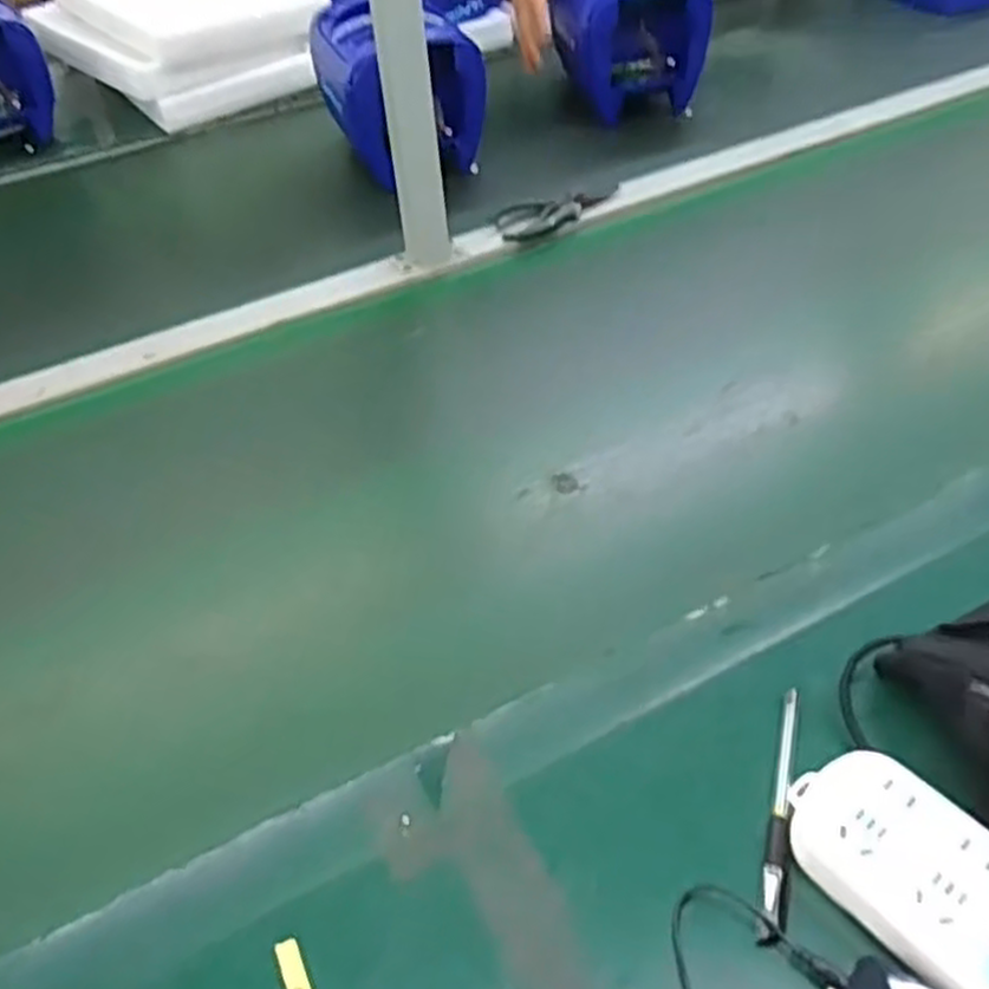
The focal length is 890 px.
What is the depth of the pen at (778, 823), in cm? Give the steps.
Opposite edges: (785, 692), (773, 924)
True span parallel to the image plane ≈ 12.7 cm
Span in the image = √((785 - 773)² + (924 - 692)²) = 232 px
Depth = focal length × true span / span in the image = 890 × 12.7 / 232 = 48.7 cm
